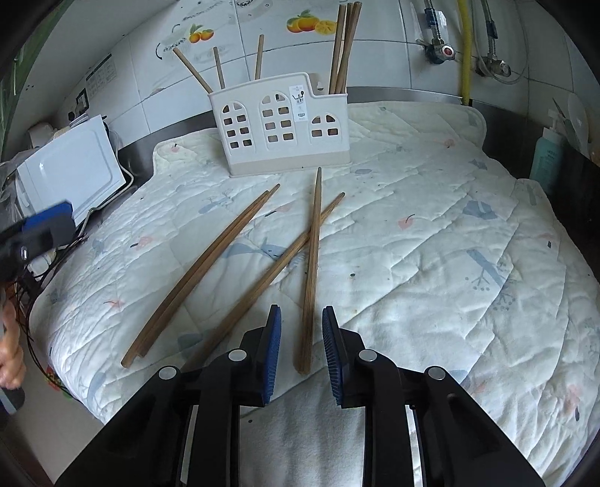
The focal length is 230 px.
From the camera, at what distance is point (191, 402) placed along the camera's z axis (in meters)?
0.06

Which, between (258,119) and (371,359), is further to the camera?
(258,119)

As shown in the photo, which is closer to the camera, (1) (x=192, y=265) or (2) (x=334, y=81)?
(1) (x=192, y=265)

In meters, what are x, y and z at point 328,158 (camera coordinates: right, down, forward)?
(0.041, -0.137, 0.305)

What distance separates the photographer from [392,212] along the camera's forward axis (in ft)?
0.67

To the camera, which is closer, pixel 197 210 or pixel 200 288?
pixel 200 288

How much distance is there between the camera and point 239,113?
0.882 ft

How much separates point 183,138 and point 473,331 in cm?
61.0

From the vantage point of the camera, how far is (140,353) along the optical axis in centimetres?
12.6

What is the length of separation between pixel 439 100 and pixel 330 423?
1.695 ft

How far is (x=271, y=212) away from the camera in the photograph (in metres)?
0.23

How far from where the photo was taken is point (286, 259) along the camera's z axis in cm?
17.5

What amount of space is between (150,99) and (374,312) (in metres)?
0.69

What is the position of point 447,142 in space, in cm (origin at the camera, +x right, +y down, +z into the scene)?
(29.4, -22.3, 34.9)

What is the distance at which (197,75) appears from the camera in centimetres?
22.5

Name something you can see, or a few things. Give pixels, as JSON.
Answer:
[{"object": "white appliance", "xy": [71, 169]}]

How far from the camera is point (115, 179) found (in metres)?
0.47

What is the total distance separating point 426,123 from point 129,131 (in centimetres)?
77.4
